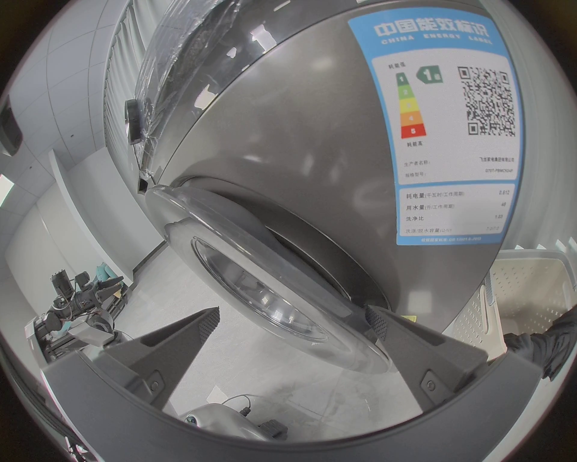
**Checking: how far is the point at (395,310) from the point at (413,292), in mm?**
They're about 35 millimetres apart.

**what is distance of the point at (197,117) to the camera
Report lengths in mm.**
Roughly 81 millimetres from the viewpoint.

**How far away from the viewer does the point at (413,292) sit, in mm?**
I'd say 92 millimetres.

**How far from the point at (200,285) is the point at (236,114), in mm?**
I'd say 1457 millimetres.

